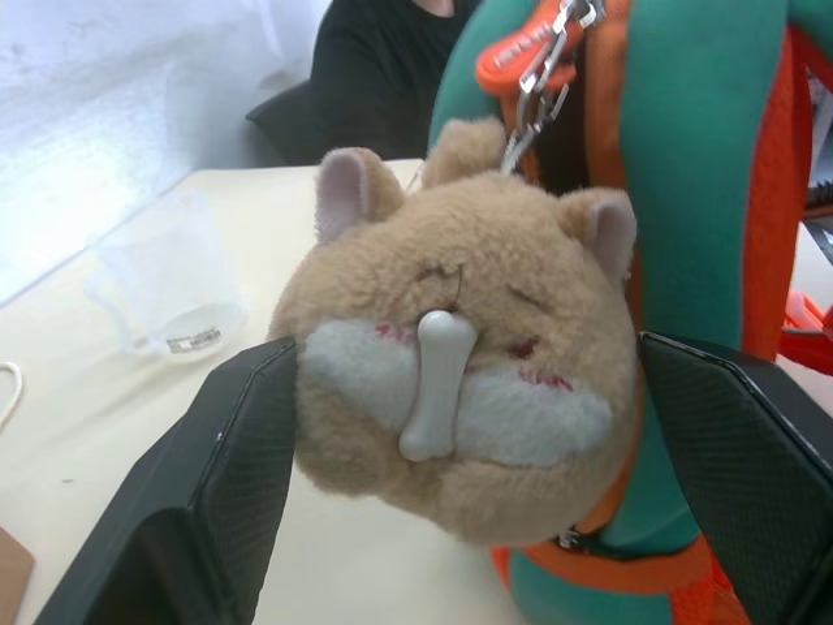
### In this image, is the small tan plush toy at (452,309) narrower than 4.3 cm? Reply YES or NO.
NO

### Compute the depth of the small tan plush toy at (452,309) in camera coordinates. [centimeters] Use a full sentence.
From where the picture was taken, the small tan plush toy at (452,309) is about 8.8 cm away.

